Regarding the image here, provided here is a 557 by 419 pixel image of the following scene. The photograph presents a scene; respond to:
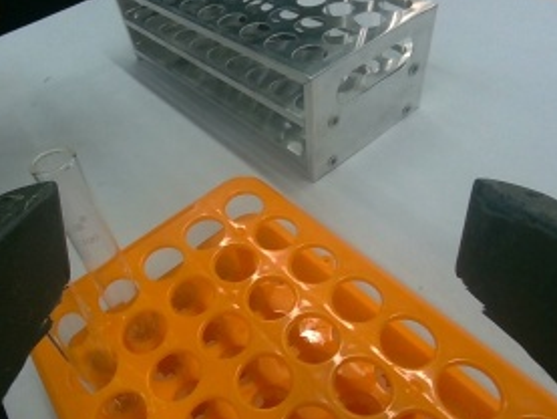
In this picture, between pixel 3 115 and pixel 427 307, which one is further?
pixel 3 115

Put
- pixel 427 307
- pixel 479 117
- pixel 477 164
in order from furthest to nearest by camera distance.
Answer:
1. pixel 479 117
2. pixel 477 164
3. pixel 427 307

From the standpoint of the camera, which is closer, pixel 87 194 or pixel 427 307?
pixel 87 194

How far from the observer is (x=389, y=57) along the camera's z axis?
25.7 centimetres

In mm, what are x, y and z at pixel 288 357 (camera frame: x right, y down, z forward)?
(3, 51, 152)

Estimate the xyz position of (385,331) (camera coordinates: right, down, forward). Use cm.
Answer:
(3.6, 4.2, 15.7)

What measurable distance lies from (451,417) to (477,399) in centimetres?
1.2

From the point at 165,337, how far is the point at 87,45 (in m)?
0.386

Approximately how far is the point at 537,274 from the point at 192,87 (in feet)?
1.014

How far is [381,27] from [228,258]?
0.515 feet

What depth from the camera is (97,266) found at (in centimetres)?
15.4

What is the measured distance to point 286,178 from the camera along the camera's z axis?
0.918ft

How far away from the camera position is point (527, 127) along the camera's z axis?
0.955 feet

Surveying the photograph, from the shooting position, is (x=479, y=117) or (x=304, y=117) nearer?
(x=304, y=117)

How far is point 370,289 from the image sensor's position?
0.569ft

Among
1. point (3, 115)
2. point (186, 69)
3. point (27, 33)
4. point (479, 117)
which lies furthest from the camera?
point (27, 33)

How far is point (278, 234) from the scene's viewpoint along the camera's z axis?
7.53 inches

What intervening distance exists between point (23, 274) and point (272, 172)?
219mm

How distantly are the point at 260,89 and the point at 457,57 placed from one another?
0.176 meters

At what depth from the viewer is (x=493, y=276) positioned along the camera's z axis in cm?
8.9

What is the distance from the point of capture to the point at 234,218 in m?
0.209

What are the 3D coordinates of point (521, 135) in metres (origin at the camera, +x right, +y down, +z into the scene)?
(0.150, -0.046, 0.287)

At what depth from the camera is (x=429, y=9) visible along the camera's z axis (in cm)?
25.8
